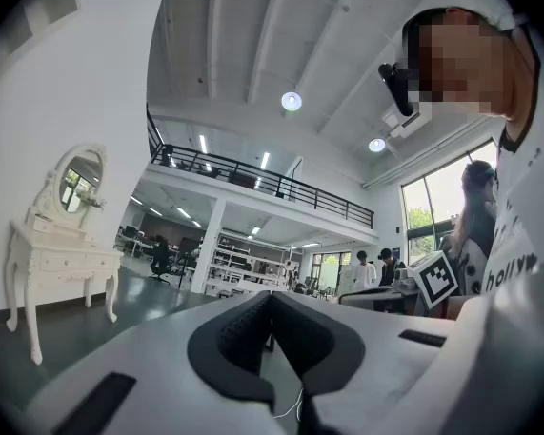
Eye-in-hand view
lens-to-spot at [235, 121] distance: 13.1 feet
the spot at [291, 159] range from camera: 16.3 feet
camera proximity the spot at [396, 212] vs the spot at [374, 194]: the spot at [396, 212]
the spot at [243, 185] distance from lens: 12.3 feet
